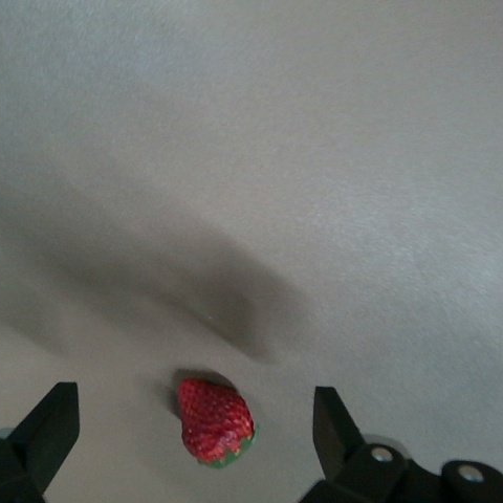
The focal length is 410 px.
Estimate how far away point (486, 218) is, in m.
0.166
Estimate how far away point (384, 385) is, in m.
0.186
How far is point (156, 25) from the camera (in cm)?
15.2
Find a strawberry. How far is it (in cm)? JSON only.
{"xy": [217, 423], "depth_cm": 17.6}
